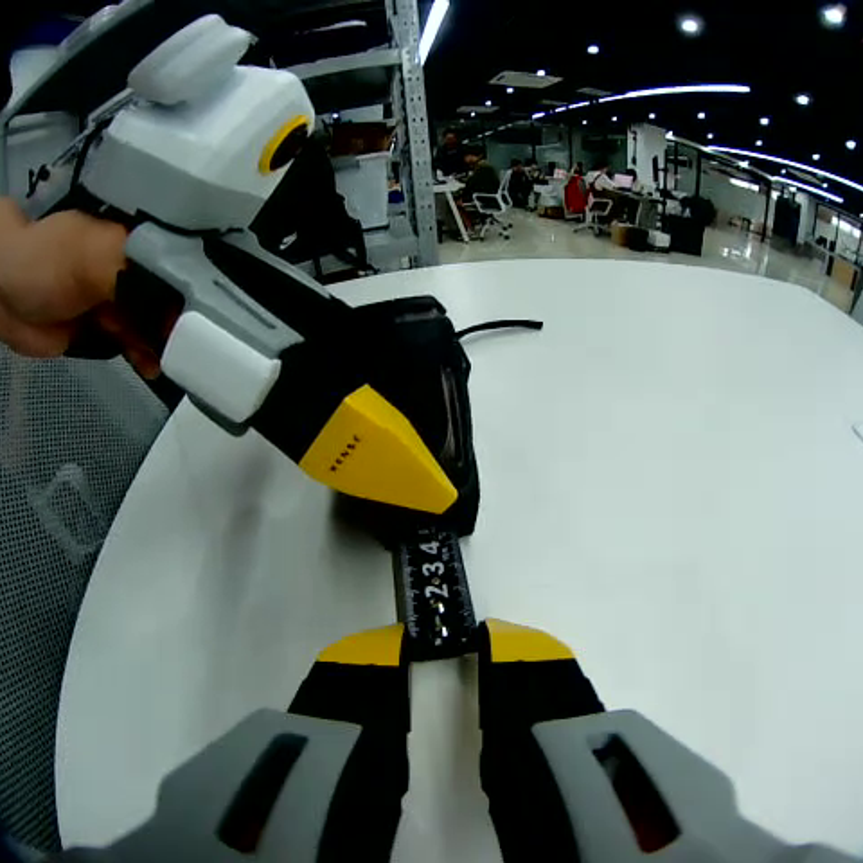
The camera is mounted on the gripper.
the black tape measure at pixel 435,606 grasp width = 23 mm
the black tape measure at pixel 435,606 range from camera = 119 mm
